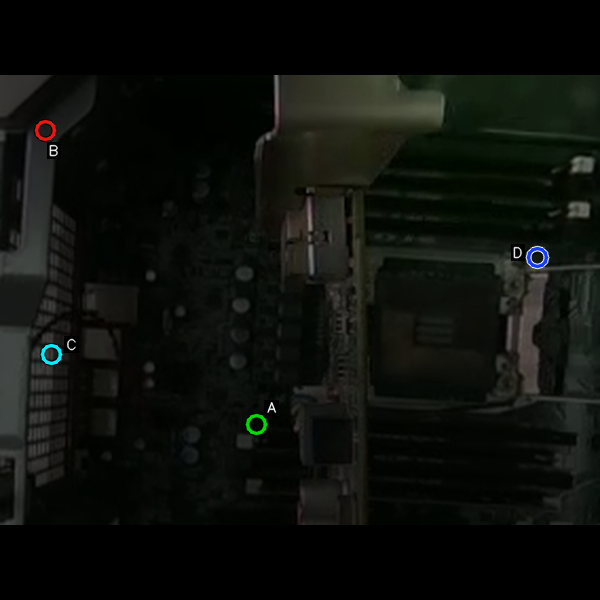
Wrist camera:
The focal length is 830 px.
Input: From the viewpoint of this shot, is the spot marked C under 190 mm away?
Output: Nope
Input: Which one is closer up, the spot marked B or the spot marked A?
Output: The spot marked B
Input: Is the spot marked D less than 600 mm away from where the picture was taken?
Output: Yep
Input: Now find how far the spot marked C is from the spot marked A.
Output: 101 mm
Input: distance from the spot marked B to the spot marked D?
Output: 239 mm
